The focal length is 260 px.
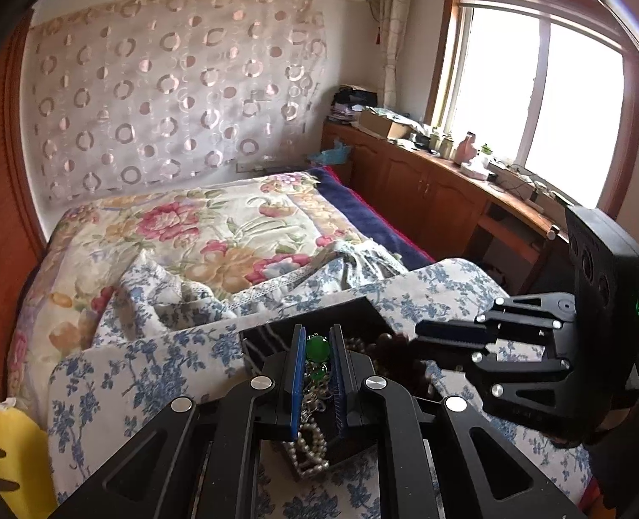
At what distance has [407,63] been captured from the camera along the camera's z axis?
1.578 meters

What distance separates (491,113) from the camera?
51.65 inches

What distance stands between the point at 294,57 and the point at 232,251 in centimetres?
168.1

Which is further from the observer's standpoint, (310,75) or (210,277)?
(310,75)

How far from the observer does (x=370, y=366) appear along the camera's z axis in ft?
0.286

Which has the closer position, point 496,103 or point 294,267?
point 294,267

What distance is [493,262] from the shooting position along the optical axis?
4.751 feet

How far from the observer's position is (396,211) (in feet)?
5.407

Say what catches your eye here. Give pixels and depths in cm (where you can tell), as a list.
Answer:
- green-stone necklace (317, 349)
- black box (360, 315): 24.8 cm

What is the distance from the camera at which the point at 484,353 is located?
5.08 inches

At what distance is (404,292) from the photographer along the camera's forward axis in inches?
13.67

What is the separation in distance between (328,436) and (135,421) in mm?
178

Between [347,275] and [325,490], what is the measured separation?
0.530 m

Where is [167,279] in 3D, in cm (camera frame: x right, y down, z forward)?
(-42.7, 5.4, 63.9)

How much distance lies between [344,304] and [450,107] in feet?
6.790

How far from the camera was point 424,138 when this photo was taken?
1.605 m

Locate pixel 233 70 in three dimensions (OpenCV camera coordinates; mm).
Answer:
(-599, -1345, 1404)

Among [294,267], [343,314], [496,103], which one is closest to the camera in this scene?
[343,314]
